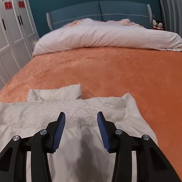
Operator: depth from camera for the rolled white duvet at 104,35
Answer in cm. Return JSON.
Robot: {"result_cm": 68}
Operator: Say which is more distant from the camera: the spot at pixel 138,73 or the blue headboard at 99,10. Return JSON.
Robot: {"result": "blue headboard at 99,10"}
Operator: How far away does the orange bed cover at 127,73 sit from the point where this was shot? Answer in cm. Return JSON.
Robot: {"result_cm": 42}
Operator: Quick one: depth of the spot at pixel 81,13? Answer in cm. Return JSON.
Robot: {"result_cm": 123}
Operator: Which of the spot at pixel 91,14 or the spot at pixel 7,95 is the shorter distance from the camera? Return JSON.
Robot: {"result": "spot at pixel 7,95"}
